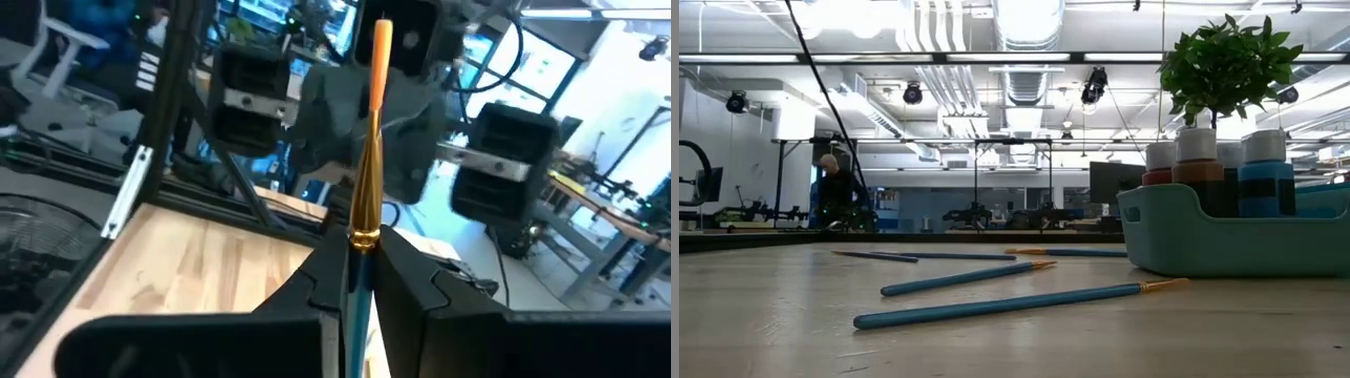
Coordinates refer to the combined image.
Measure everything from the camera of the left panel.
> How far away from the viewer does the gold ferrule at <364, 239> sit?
The gold ferrule at <364, 239> sits about 0.095 meters away.
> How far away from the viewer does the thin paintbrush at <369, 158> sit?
The thin paintbrush at <369, 158> sits about 0.097 meters away.
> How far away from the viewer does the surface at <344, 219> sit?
The surface at <344, 219> sits about 0.672 meters away.
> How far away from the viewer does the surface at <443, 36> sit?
The surface at <443, 36> sits about 0.184 meters away.
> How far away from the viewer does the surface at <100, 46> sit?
The surface at <100, 46> sits about 1.587 meters away.
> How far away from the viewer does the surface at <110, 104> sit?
The surface at <110, 104> sits about 1.704 meters away.
